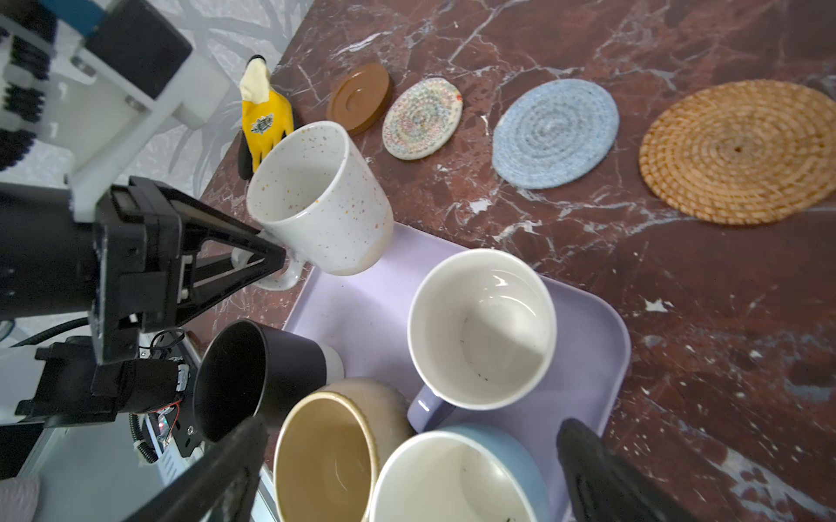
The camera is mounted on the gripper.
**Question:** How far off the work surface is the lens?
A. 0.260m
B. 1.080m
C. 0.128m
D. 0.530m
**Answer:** A. 0.260m

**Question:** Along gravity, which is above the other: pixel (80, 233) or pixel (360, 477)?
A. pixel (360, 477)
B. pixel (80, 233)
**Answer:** B. pixel (80, 233)

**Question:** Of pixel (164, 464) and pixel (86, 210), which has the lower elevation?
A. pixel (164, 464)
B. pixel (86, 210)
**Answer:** A. pixel (164, 464)

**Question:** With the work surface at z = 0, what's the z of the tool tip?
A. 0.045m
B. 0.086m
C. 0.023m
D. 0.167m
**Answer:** D. 0.167m

